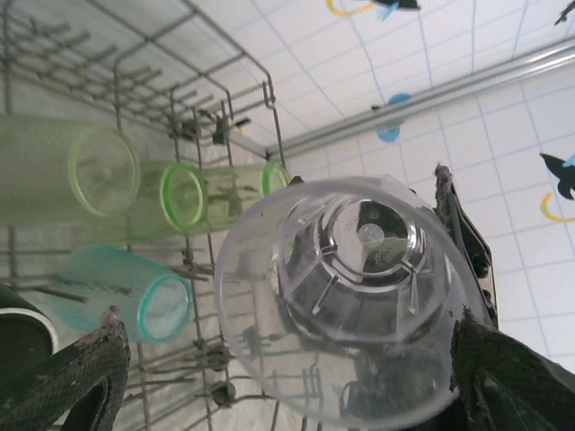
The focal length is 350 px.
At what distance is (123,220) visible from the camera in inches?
12.11

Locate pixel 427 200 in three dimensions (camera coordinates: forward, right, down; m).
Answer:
(0.712, 0.285, -0.033)

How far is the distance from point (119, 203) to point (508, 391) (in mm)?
230

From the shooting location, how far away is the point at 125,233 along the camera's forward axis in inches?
12.62

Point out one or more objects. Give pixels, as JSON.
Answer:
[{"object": "clear cup", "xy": [349, 296]}]

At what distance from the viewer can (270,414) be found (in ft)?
1.908

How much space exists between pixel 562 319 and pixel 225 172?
0.621 meters

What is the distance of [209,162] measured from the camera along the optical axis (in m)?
0.587

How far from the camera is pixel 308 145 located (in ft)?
2.654

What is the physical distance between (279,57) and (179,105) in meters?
0.166

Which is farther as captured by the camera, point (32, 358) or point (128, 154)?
point (128, 154)

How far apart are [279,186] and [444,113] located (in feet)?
1.610

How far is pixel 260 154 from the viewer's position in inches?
31.62

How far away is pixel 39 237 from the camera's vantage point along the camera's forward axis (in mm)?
315

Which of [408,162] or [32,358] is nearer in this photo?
[32,358]

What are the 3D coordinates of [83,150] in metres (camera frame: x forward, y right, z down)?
(0.207, -0.120, -0.040)

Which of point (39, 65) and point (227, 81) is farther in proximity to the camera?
point (227, 81)

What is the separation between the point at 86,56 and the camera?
0.410 metres
